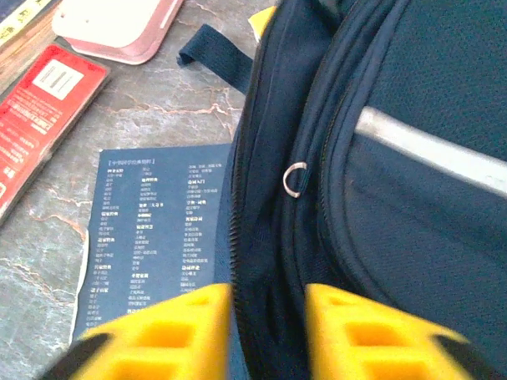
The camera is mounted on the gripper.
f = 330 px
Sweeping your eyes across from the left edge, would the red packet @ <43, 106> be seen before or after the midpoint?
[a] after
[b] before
b
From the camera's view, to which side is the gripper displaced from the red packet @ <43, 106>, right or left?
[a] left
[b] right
b
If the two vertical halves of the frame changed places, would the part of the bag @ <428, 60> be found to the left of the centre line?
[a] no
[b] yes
b
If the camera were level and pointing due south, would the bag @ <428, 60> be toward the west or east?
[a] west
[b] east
a
